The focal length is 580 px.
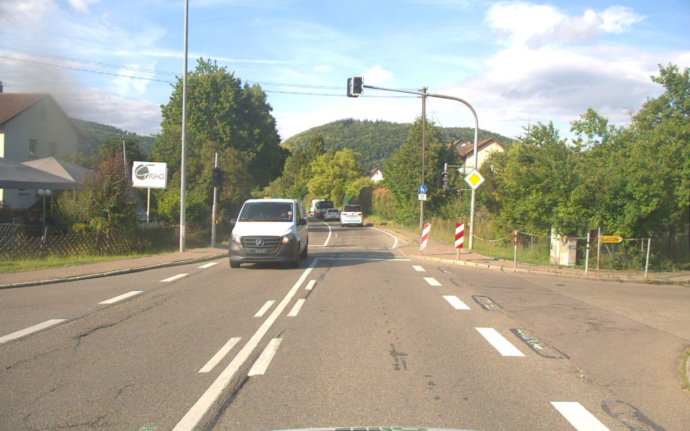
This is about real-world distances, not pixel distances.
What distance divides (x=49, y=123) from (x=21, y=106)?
235 centimetres

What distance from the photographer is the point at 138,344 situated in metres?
6.74

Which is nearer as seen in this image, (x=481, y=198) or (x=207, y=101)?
(x=481, y=198)

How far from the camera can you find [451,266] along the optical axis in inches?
659

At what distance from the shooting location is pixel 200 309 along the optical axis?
9188mm

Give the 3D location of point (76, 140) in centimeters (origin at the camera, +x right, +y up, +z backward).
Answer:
(-2272, 567, -4799)

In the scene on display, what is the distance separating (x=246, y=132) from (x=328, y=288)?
5143 cm

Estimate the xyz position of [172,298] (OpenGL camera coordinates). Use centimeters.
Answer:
(-323, -149, -1051)

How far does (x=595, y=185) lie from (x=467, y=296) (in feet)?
35.1

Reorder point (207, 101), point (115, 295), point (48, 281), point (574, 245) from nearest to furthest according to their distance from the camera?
point (115, 295) → point (48, 281) → point (574, 245) → point (207, 101)

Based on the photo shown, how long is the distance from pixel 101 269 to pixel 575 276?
1271 centimetres

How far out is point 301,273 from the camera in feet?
47.2

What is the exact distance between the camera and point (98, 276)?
45.5 ft

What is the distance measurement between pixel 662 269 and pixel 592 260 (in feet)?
7.57

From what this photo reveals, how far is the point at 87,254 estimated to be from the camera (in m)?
18.9

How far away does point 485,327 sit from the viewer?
780cm

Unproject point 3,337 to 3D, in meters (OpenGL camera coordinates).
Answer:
(-4.46, -1.54, -7.46)

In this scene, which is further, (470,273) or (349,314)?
(470,273)

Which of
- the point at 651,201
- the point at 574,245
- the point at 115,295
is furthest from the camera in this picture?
the point at 574,245

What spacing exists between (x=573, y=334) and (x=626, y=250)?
1266 cm

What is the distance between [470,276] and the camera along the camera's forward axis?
14257mm

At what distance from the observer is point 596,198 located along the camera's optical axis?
19023 mm

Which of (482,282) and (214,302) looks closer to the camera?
(214,302)
